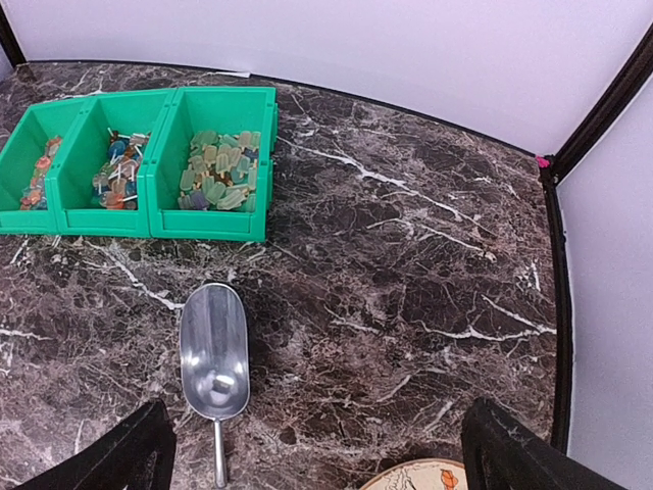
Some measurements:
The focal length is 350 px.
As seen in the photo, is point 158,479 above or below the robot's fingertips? below
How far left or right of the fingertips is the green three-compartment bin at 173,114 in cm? 16.0 left
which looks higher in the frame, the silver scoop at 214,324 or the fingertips the silver scoop at 214,324
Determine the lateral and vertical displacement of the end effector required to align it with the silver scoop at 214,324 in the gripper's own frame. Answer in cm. 8.5 left, 9.0 down
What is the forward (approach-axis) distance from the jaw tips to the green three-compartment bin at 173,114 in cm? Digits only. 31.4
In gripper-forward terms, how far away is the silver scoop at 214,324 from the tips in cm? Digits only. 15.9
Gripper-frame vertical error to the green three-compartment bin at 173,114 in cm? 6.8 up
